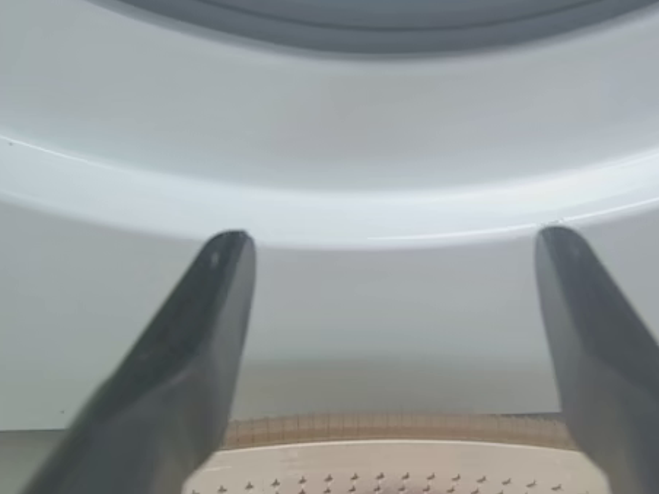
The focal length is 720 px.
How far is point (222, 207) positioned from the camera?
11.37 inches

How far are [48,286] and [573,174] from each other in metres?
0.225

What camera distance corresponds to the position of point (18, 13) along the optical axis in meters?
0.228

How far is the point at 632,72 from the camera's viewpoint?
0.238 m

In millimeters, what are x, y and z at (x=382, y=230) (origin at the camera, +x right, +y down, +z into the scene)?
(22, -6, 294)

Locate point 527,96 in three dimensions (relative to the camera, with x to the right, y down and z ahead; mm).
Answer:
(70, -53, 250)

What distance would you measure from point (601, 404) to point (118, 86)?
21.4cm

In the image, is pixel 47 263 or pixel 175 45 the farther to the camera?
pixel 47 263

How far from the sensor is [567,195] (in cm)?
28.2

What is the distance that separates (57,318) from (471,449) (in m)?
0.202

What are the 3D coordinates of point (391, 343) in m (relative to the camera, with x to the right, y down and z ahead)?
(0.031, 0.048, 0.361)

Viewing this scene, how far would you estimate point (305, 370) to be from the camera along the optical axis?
0.386 m

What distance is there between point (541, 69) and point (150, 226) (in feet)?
0.516

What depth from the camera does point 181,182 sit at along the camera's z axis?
0.285 meters

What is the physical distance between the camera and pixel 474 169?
11.09 inches

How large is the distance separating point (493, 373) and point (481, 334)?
44mm

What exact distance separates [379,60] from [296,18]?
0.103 feet

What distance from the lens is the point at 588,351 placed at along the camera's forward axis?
8.2 cm

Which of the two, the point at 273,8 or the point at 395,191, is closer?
the point at 273,8

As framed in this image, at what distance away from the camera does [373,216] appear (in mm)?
294
